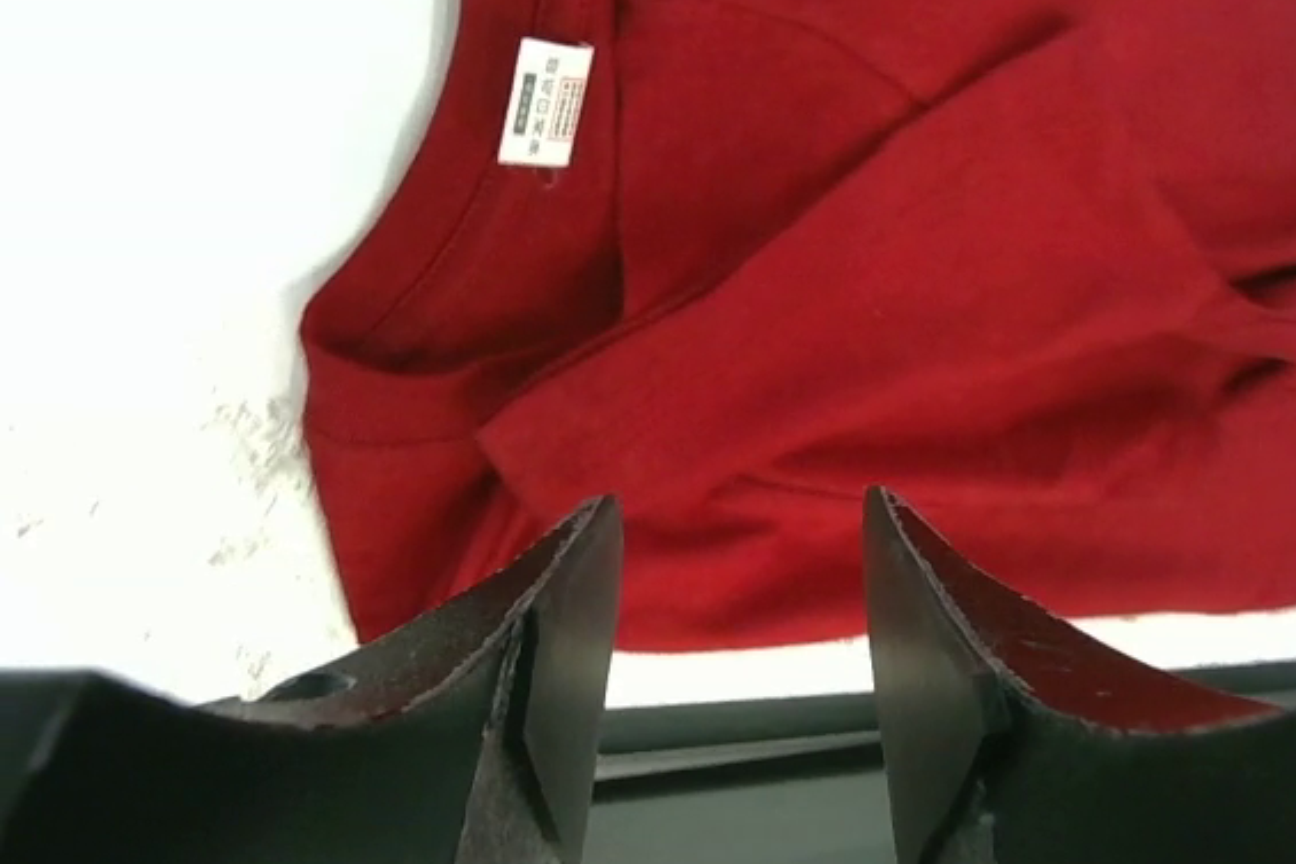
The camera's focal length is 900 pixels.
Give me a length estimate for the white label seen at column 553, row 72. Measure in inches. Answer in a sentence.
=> Lengthwise, the white label seen at column 553, row 72 comes in at around 1.0 in.
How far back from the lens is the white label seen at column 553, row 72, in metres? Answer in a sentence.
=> In camera coordinates, the white label seen at column 553, row 72 has a depth of 0.188 m.
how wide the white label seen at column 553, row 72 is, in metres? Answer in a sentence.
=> From the image, the width of the white label seen at column 553, row 72 is estimated at 0.016 m.
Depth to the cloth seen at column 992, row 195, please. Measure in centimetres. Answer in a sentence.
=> The distance from the camera to the cloth seen at column 992, row 195 is 24.6 cm.
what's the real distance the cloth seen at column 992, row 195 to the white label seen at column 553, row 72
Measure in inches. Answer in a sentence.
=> distance from the cloth seen at column 992, row 195 to the white label seen at column 553, row 72 is roughly 4.8 in
